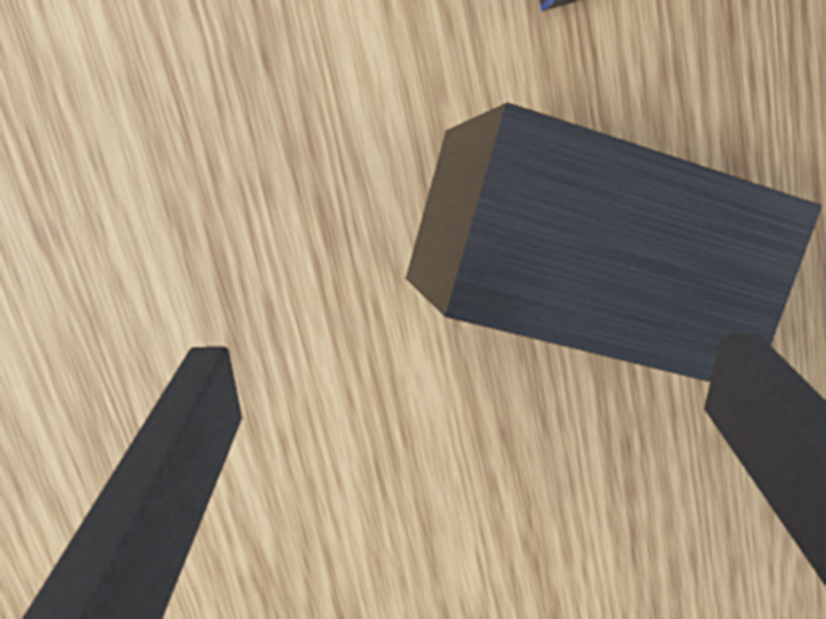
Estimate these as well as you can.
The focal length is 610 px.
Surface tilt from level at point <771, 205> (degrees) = 0
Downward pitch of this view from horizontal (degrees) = 76
